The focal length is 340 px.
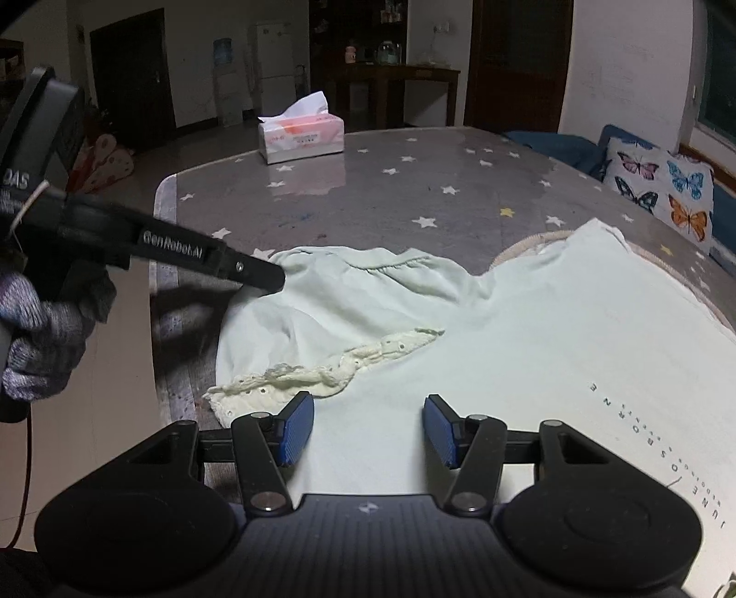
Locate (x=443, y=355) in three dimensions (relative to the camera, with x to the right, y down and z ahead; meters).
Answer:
(0.043, 0.021, 0.192)

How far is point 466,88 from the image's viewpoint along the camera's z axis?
7.152 feet

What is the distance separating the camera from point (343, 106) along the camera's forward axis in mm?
3857

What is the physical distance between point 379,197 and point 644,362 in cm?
30.8

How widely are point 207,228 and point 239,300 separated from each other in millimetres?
160

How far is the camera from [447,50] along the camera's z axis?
2.105m

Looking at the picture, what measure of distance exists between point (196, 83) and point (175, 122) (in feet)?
1.973

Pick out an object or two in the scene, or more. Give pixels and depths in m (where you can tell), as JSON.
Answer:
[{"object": "grey star-patterned table", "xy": [391, 203], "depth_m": 0.355}, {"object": "pale green shirt", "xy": [529, 331], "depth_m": 0.217}, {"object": "lace-trimmed sleeve", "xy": [331, 368]}]

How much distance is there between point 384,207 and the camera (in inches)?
13.68

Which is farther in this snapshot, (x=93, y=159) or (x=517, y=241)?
(x=93, y=159)

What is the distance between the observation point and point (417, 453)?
14.2cm

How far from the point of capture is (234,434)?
0.082 metres

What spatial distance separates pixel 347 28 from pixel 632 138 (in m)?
3.498

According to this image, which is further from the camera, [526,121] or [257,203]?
[526,121]

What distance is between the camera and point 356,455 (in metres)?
0.143

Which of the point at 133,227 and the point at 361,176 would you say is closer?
the point at 133,227

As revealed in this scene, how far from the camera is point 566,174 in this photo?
0.496m

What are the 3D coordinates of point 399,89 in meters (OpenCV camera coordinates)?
(0.301, -2.145, 2.695)
